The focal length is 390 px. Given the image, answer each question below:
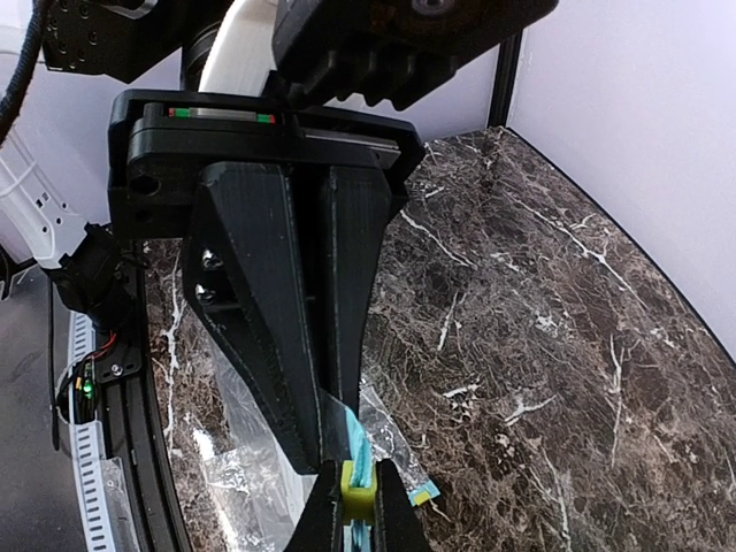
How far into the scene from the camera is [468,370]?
41.1 centimetres

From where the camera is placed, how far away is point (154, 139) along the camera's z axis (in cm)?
8.1

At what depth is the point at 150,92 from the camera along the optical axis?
0.289 ft

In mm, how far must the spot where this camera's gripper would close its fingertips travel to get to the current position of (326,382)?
27

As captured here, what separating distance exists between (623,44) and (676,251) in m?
0.322

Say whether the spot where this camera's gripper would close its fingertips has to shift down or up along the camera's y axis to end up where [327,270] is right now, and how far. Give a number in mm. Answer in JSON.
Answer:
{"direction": "up", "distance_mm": 54}

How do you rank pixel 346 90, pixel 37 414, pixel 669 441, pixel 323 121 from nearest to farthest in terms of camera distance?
pixel 346 90 < pixel 323 121 < pixel 669 441 < pixel 37 414

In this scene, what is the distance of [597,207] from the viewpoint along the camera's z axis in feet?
1.873

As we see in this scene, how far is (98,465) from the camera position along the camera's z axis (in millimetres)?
341

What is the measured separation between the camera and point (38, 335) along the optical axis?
446 millimetres

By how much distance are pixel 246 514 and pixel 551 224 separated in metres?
0.553

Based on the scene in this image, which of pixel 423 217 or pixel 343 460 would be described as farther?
pixel 423 217

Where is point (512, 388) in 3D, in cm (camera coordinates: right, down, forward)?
(16.9, 12.1, 39.5)

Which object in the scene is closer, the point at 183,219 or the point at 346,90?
the point at 346,90

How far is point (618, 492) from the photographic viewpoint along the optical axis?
30.7 centimetres

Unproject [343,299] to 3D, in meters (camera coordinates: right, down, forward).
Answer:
(-0.003, 0.006, 0.098)

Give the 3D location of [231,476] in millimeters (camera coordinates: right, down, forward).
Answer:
(-125, 198, 345)

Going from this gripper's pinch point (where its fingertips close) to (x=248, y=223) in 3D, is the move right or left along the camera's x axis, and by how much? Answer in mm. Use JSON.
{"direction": "left", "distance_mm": 25}

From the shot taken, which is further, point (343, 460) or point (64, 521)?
point (64, 521)

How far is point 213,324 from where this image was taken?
0.119 meters

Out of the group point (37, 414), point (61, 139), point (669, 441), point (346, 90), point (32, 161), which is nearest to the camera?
point (346, 90)

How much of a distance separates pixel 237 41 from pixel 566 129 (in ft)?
2.268

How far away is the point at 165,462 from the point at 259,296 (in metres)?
0.371

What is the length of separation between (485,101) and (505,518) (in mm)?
728

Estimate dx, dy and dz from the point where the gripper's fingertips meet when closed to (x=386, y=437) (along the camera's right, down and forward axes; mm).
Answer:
(29, 106, 274)

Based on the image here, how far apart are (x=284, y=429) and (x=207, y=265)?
0.180 feet

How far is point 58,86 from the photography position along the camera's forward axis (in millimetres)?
392
